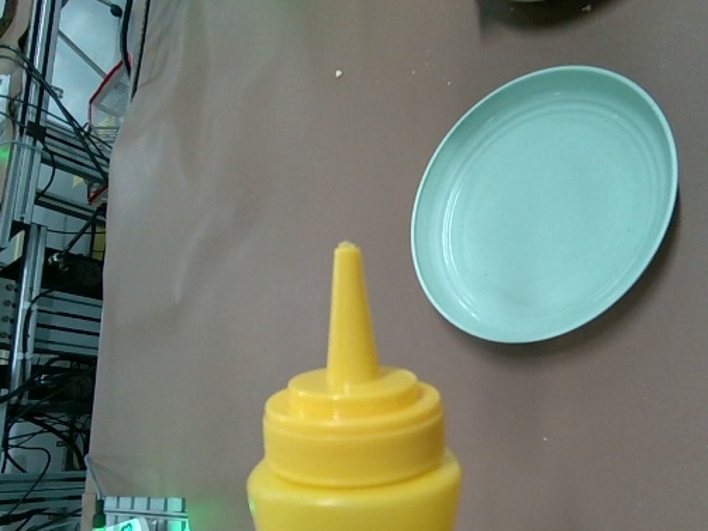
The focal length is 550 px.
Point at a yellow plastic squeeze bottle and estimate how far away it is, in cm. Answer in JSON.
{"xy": [354, 486], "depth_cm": 9.3}
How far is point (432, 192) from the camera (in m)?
0.444
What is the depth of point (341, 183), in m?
0.543
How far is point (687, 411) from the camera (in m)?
0.319
